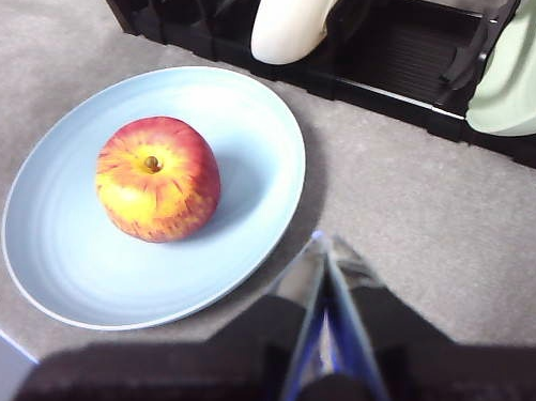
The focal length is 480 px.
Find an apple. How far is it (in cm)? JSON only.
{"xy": [156, 179], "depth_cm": 26.8}
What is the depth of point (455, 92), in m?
0.331
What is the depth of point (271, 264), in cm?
30.3
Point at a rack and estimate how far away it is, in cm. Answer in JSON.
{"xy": [404, 51], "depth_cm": 39.0}
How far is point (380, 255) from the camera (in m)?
0.297
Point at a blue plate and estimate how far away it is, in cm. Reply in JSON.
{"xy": [61, 243], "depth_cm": 32.0}
